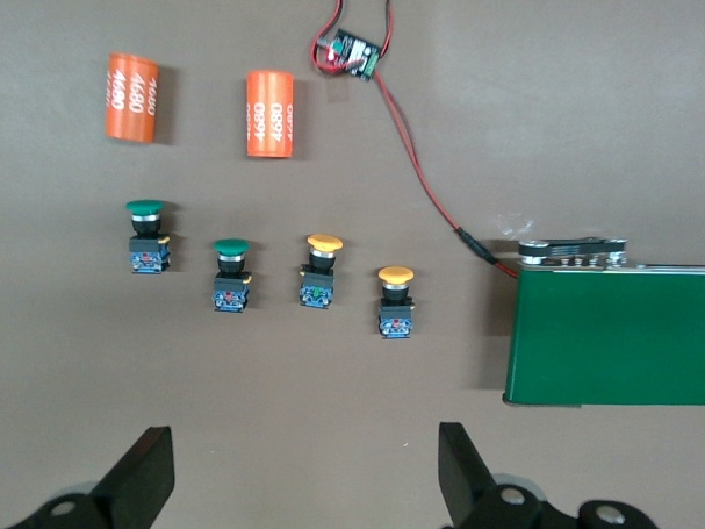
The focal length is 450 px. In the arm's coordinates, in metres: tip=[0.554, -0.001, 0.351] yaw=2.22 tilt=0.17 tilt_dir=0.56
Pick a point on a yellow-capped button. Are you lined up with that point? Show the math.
Yellow-capped button: at (394, 276)
Where the gripper would land: (331, 244)
Offset right in the picture ≈ 0.069 m
Offset up in the picture ≈ -0.037 m
Picture right, in the arm's axes = (cos(yaw), sin(yaw)) = (cos(2.22), sin(2.22)) = (-0.605, 0.797)
Picture up, in the arm's axes = (-sin(yaw), cos(yaw)) = (-0.797, -0.605)
Move = offset right * picture right + offset up * picture up = 0.069 * (-0.605, 0.797) + (-0.037) * (-0.797, -0.605) = (-0.012, 0.077) m
Target = tip + move = (0.554, -0.001) + (-0.012, 0.077) = (0.542, 0.076) m
Length of the move = sqrt((-0.012)^2 + 0.077^2) = 0.078 m
Lined up (within 0.02 m)? 0.078 >= 0.02, so no
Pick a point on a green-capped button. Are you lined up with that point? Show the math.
Green-capped button: at (234, 247)
Where the gripper would land: (331, 244)
Offset right in the picture ≈ -0.105 m
Offset up in the picture ≈ -0.001 m
Picture right, in the arm's axes = (cos(yaw), sin(yaw)) = (cos(2.22), sin(2.22)) = (-0.605, 0.797)
Picture up, in the arm's axes = (-sin(yaw), cos(yaw)) = (-0.797, -0.605)
Move = offset right * picture right + offset up * picture up = -0.105 * (-0.605, 0.797) + (-0.001) * (-0.797, -0.605) = (0.064, -0.083) m
Target = tip + move = (0.554, -0.001) + (0.064, -0.083) = (0.618, -0.084) m
Length of the move = sqrt(0.064^2 + (-0.083)^2) = 0.105 m
Lined up (within 0.02 m)? 0.105 >= 0.02, so no
